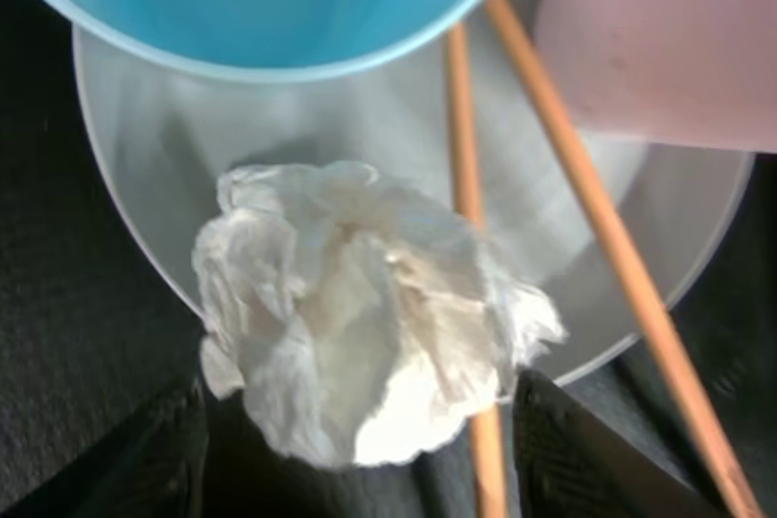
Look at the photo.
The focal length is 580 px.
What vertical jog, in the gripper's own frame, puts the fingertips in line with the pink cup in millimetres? 58 mm up.
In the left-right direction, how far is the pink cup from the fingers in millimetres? 62 mm to the right.
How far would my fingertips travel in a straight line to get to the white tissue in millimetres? ~14 mm.
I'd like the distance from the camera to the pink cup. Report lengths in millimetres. ~93 mm.
